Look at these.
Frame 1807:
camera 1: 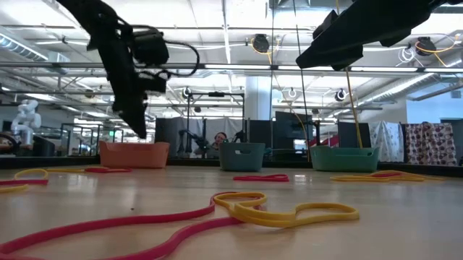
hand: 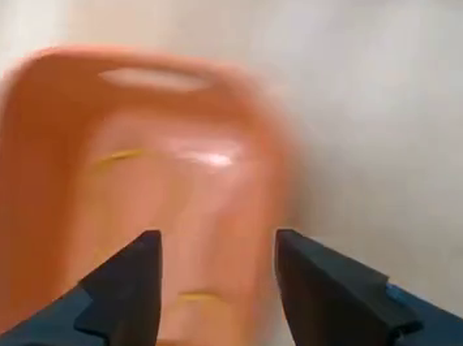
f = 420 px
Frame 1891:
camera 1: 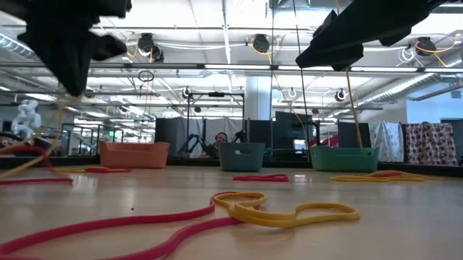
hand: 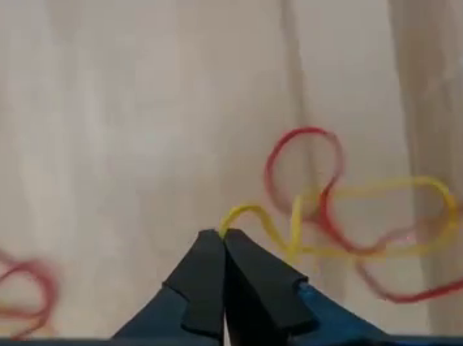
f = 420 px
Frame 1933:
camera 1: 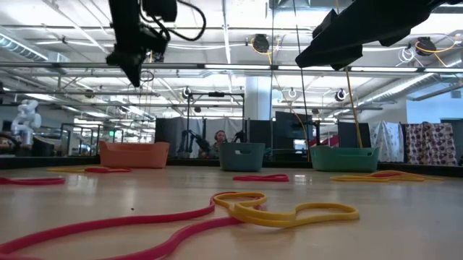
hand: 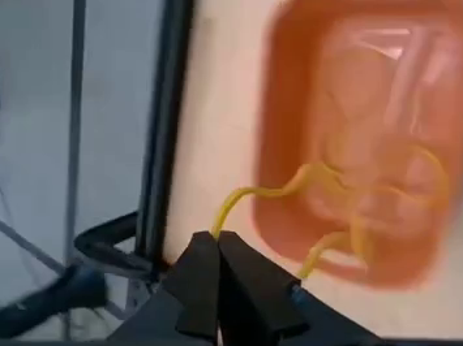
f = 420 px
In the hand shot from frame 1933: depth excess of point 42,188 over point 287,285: 1922 millimeters
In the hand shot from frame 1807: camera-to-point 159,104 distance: 174 millimeters
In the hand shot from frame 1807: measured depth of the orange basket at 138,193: 186 millimeters
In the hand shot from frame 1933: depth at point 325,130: 287 millimeters
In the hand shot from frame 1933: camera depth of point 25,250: 2227 millimeters
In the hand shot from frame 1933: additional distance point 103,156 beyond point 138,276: 1313 millimeters
